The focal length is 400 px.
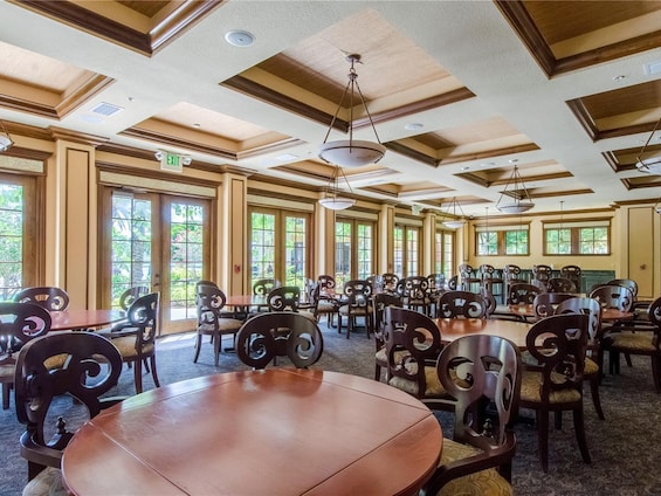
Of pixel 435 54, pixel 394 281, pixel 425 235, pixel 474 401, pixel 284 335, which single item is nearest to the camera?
pixel 474 401

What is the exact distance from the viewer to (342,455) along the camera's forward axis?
112cm

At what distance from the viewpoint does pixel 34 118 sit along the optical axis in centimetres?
418

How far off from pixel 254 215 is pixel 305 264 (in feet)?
5.21

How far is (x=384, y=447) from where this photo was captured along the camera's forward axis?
1172 millimetres

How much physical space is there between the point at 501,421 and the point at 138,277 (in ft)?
17.4

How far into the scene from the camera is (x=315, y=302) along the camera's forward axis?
5.57 meters

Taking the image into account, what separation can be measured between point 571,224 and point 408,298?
24.3 ft

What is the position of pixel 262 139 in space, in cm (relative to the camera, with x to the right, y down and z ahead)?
(-92, -147, 544)

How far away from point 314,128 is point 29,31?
2.45m

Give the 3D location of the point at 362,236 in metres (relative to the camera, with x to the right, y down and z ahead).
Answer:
(0.75, -0.26, 9.45)

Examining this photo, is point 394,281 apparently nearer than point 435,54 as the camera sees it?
No

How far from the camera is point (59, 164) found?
455 centimetres

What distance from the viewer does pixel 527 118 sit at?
392 centimetres

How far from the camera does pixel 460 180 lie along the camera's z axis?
278 inches

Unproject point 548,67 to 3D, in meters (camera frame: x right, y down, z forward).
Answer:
(1.60, -1.33, 2.94)

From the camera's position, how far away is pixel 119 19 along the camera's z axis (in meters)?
2.63

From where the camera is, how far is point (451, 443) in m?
1.70

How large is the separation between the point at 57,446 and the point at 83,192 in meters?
3.96

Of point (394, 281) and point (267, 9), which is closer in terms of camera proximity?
point (267, 9)

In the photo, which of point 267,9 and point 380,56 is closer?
point 267,9

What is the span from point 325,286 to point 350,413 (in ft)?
19.2

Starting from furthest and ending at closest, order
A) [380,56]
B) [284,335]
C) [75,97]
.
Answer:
[75,97] > [380,56] > [284,335]
